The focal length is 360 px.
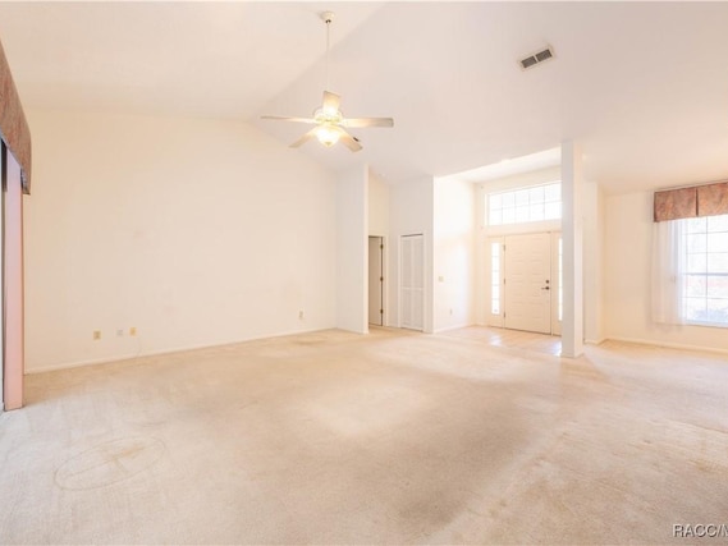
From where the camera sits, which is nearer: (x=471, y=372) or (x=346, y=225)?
(x=471, y=372)

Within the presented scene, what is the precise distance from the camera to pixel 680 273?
5.81 meters

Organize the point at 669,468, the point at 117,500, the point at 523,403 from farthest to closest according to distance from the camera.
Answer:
the point at 523,403
the point at 669,468
the point at 117,500

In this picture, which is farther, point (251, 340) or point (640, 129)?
point (251, 340)

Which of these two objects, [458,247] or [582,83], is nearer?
[582,83]

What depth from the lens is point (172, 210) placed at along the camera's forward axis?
5.41 m

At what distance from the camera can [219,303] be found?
232 inches

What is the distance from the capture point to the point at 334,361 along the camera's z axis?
15.8 ft

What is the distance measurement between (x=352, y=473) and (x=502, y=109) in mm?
4409

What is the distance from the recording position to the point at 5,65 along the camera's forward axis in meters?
2.22

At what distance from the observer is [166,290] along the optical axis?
5372 mm

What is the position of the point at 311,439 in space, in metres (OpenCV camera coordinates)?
(-0.39, 1.22, 2.63)

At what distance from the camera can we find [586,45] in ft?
11.0

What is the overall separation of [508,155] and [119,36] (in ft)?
16.9

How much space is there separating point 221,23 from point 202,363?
3898 mm

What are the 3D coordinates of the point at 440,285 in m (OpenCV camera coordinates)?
(1.51, 0.26, 7.13)

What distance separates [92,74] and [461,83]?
4128mm

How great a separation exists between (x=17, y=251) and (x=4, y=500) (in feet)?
7.48

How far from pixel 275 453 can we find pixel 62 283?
4089 mm

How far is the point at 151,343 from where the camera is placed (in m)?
5.24

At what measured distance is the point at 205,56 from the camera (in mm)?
3952

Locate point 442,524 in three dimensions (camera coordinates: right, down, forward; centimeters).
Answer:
(38, 124, 177)

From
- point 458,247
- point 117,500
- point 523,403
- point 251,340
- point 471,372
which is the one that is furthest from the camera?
point 458,247
